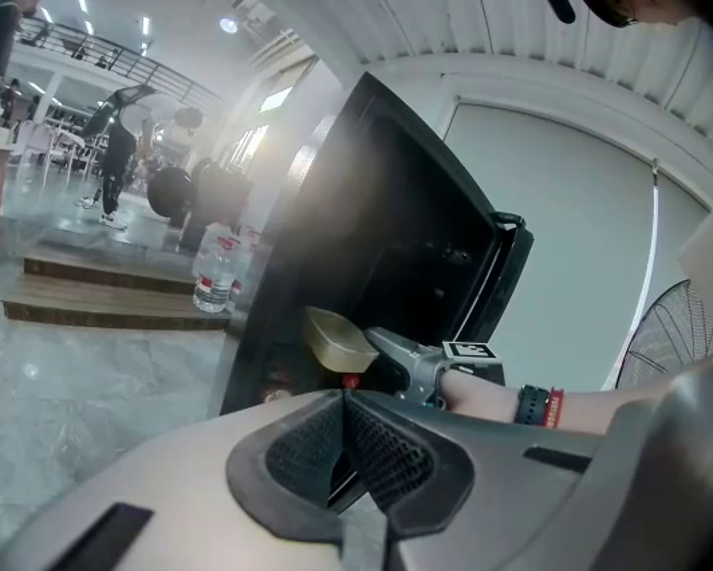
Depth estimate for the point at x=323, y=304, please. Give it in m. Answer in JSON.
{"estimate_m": 0.606}
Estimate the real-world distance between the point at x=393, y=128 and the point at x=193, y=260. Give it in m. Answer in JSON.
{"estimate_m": 2.225}
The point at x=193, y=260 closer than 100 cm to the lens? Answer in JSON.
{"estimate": false}
